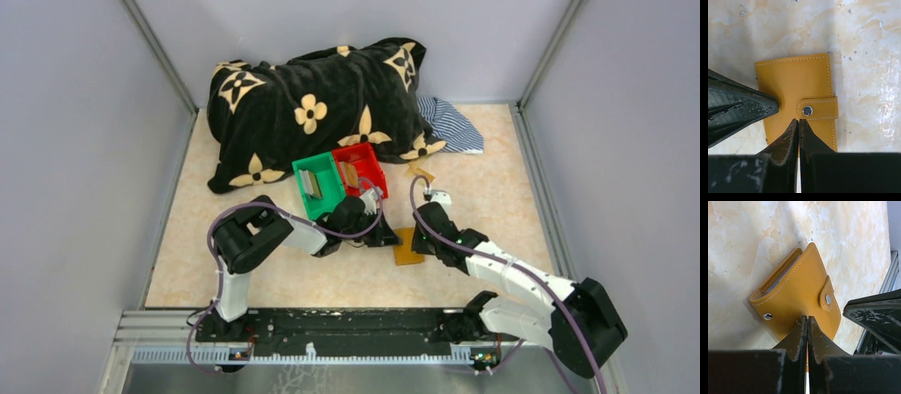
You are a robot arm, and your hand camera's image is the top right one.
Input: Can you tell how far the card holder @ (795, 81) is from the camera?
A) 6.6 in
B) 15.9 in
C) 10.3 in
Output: A
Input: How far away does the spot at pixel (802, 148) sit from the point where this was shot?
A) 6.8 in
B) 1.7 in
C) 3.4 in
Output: C
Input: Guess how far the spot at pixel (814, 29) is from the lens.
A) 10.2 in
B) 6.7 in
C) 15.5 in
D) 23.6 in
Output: B
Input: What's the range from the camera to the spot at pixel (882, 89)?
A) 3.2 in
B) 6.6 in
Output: B
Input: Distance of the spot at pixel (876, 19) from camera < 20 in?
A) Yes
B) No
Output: A
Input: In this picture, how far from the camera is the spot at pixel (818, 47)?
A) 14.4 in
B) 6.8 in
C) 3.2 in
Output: B
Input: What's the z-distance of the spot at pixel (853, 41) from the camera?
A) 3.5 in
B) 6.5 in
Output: B
